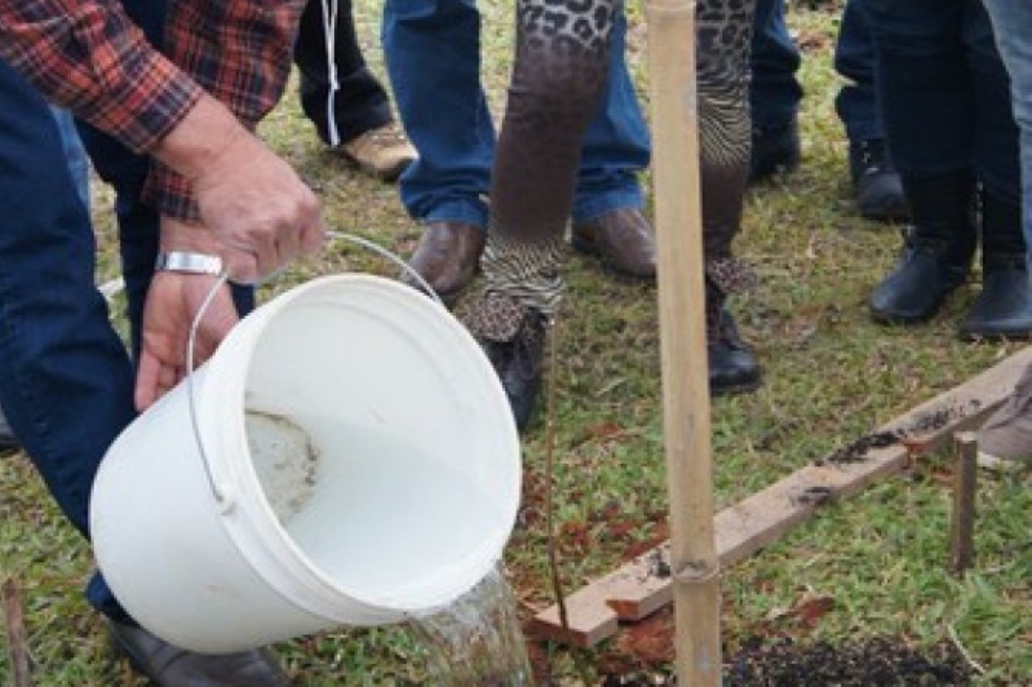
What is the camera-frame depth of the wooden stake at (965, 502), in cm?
296.9
